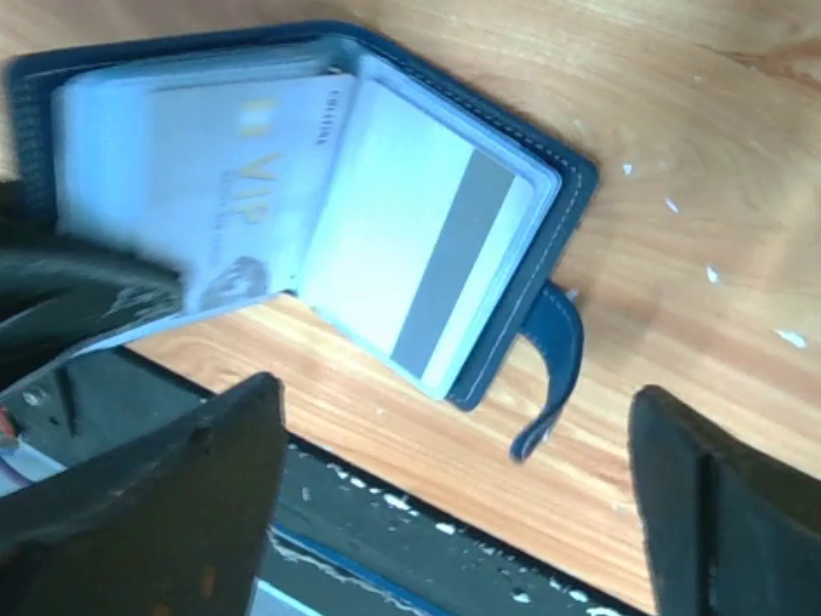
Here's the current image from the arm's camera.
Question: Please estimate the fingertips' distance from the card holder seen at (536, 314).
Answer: 2.9 inches

